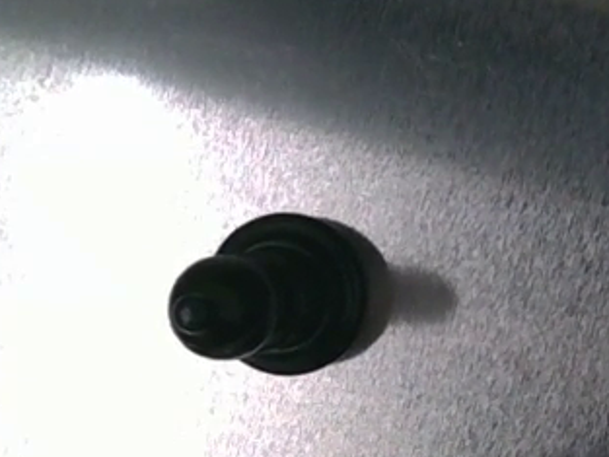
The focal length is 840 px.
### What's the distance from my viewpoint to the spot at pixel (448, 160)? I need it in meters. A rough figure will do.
I'd estimate 0.10 meters.

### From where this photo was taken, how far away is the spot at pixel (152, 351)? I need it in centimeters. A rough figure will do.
About 11 centimeters from the camera.

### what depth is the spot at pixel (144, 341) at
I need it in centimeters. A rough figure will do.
11 centimeters or so.

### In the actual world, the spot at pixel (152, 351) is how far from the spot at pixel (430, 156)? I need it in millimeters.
Around 44 millimeters.

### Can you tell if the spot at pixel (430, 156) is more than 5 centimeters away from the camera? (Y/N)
Y

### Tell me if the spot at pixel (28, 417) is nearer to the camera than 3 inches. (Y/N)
N

